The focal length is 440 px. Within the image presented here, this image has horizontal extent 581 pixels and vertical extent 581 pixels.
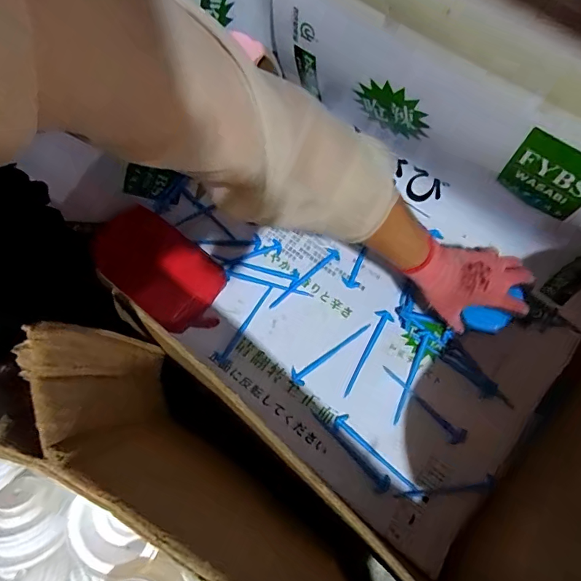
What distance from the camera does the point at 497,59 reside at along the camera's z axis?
1.430 ft

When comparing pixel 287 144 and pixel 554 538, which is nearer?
pixel 287 144

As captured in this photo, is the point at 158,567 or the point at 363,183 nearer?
the point at 158,567

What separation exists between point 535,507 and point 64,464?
0.582m

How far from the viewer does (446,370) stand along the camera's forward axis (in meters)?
0.607

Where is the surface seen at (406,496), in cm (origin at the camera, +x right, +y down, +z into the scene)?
(15.1, 26.9, 56.8)

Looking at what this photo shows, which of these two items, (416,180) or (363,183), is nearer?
(363,183)

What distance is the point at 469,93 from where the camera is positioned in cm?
47.7

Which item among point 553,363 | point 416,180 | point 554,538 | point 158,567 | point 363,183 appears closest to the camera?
point 158,567

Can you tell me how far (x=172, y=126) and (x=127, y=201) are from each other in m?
0.416

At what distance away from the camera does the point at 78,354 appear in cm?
26.4

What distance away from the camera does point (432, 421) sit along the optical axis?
59.3cm

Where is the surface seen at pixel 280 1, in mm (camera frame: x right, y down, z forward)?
(-12, -351, 530)

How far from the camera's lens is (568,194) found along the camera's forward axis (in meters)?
0.480

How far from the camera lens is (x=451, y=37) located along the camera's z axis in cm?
44.7

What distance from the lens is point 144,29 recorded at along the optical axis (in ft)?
0.713

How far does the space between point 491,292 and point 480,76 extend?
0.236 m

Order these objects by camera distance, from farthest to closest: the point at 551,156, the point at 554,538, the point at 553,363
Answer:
the point at 553,363
the point at 554,538
the point at 551,156

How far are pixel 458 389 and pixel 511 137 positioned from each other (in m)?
0.327

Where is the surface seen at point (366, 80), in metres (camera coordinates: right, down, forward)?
(0.095, -0.262, 0.544)

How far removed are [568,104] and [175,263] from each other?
49.0 centimetres

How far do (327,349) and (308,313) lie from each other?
2.33 inches

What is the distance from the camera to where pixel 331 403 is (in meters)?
0.605
